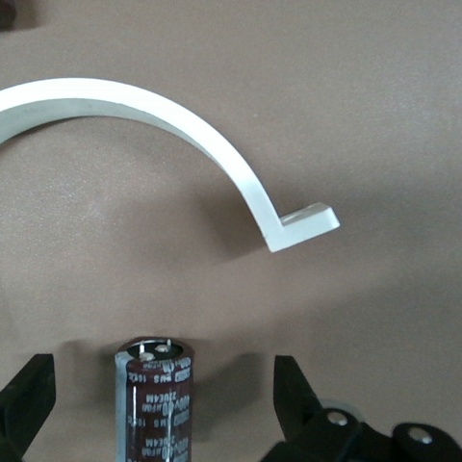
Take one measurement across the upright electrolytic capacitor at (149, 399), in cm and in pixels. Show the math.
Physical span ≈ 2.8 cm
Edges: (115, 399), (191, 399)
Span in the image = 191 - 115 = 76 px
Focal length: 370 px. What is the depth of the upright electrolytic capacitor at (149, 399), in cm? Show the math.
Distance from the camera = focal length × physical span / span in the image = 370 × 2.8 / 76 = 13.6 cm
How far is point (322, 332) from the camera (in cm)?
15.5
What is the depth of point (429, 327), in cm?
15.3
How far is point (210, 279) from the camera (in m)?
0.15
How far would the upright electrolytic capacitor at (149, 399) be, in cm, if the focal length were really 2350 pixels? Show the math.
Distance from the camera = focal length × physical span / span in the image = 2350 × 2.8 / 76 = 86.6 cm
